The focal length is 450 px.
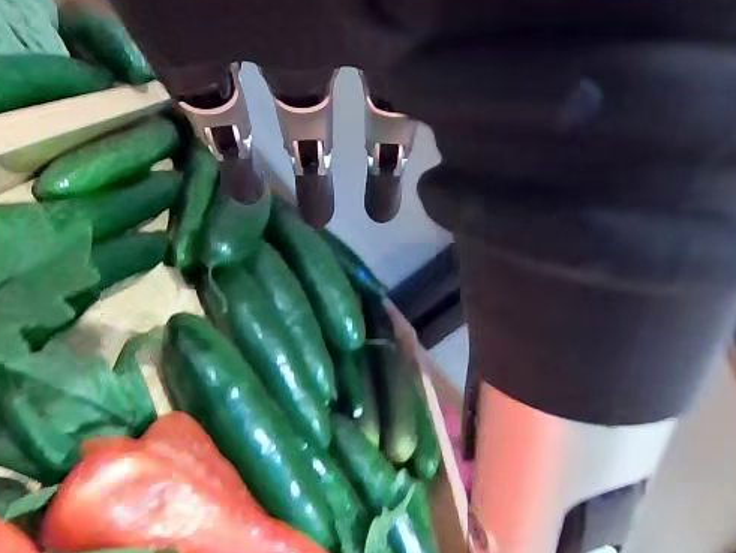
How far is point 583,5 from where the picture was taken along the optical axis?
4.2 cm

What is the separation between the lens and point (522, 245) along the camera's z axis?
0.189 feet

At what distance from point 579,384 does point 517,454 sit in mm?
22

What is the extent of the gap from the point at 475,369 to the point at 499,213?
0.032 meters

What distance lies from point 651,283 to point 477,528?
3.39 inches

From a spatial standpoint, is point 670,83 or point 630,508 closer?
point 670,83

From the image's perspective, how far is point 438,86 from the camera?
2.23 inches

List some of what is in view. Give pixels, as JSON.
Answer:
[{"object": "cucumbers", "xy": [257, 409]}]

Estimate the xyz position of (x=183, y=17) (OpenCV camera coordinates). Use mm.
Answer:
(-27, -38, 69)

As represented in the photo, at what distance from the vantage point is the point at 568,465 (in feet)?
0.262

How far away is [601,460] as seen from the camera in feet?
0.250

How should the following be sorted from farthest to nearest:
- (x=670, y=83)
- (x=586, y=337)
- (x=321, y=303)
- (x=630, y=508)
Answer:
(x=321, y=303) → (x=630, y=508) → (x=586, y=337) → (x=670, y=83)

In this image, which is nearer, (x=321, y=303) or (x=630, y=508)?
(x=630, y=508)

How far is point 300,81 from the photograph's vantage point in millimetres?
122

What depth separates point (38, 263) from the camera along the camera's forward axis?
198 millimetres

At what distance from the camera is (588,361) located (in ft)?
0.212

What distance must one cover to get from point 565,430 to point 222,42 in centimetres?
8.4

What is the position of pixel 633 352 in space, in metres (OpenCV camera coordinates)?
(0.037, 0.011, 0.061)
